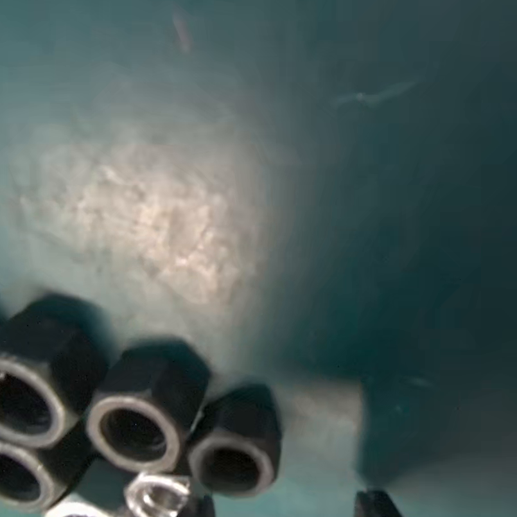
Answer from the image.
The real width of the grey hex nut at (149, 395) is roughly 0.020 m.
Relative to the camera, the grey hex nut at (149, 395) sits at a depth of 0.085 m.
